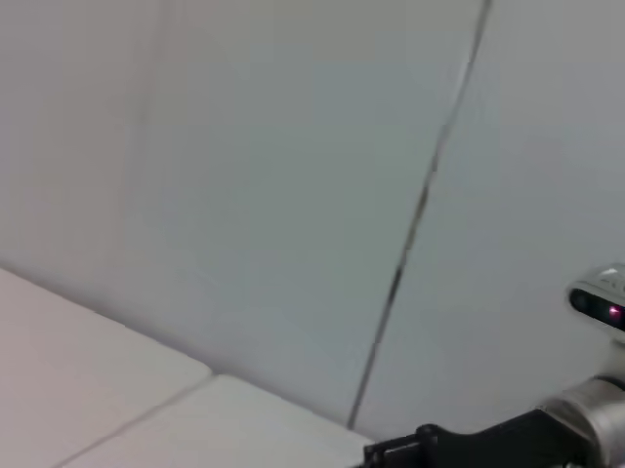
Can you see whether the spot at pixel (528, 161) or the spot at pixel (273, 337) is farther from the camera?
The spot at pixel (273, 337)
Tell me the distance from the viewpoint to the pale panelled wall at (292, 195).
About 706 mm
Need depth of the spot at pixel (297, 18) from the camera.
About 679 mm
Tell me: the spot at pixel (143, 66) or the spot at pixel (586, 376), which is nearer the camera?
The spot at pixel (586, 376)
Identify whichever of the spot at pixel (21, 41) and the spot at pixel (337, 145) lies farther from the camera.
The spot at pixel (21, 41)
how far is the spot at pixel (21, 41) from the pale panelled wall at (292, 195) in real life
About 428 mm
